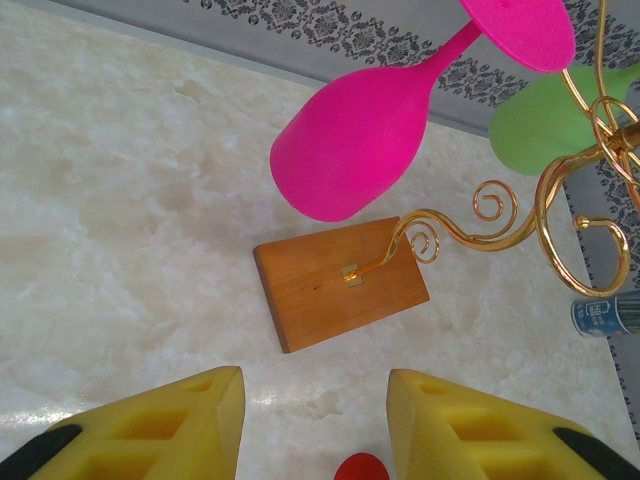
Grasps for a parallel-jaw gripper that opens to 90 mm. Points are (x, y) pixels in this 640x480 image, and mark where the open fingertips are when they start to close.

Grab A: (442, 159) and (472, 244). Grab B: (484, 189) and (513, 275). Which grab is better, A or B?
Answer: B

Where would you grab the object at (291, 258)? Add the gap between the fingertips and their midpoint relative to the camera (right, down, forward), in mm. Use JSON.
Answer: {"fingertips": [[474, 222], [504, 215]], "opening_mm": 38, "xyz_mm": [132, -18, 293]}

